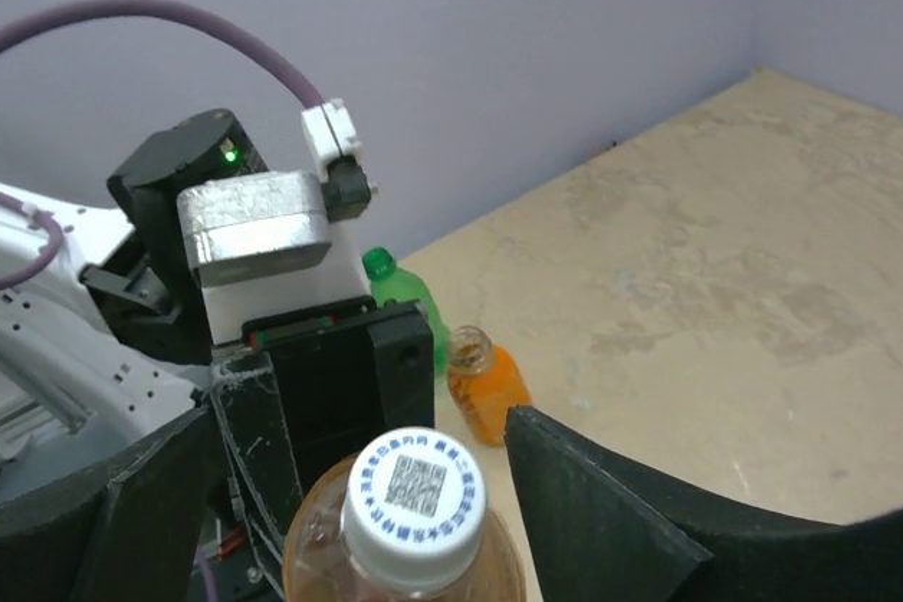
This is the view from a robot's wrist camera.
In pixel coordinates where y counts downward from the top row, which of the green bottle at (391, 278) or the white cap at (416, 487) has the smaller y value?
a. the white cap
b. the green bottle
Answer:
b.
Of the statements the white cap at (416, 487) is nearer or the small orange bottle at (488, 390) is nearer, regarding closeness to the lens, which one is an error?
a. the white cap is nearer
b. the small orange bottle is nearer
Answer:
b.
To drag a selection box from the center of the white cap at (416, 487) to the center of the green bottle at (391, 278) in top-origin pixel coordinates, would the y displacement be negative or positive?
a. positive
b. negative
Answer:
b.
